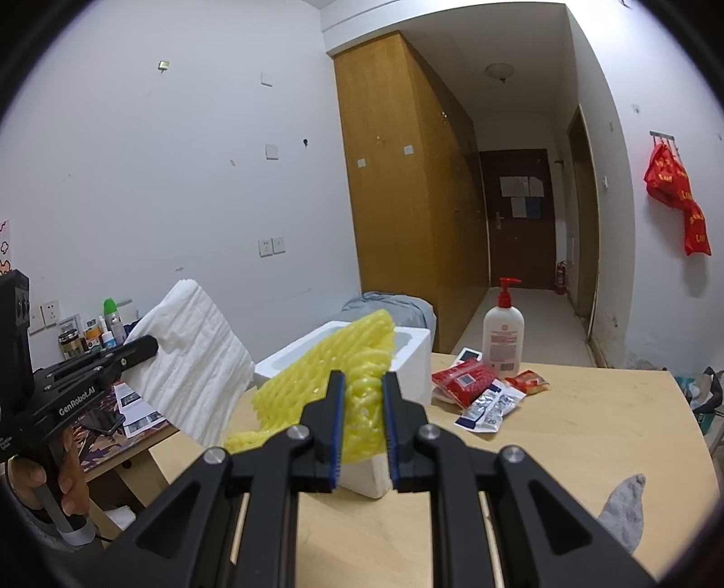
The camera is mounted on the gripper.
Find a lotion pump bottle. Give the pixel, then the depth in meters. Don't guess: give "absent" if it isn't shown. (502, 334), 0.47 meters
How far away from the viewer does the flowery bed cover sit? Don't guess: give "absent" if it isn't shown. absent
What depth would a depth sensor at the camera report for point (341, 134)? about 1.77 meters
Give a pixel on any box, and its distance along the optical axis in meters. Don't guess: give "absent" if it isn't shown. (412, 358), 0.32 meters
